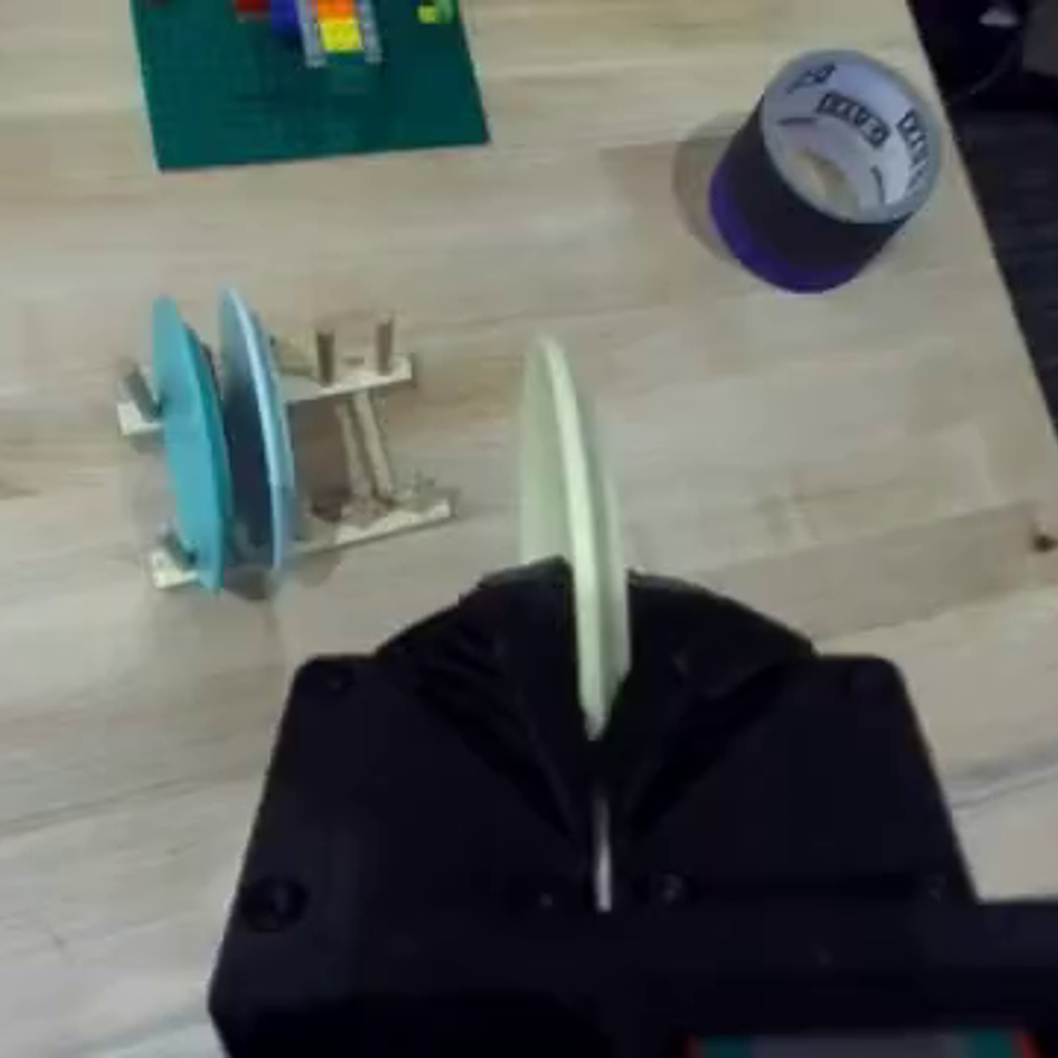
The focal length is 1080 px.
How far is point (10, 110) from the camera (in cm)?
49.9
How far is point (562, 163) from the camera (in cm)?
55.8
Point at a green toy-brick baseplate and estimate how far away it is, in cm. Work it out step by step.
Position in the image: (245, 104)
Edges: (145, 86), (470, 59)
Size in the image = sqrt((470 - 145)^2 + (86 - 59)^2) = 326 px
Physical size: about 16.0 cm
Depth = focal length * physical size / size in the image = 1080 * 16.0 / 326 = 53.0 cm
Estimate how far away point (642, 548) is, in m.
0.513
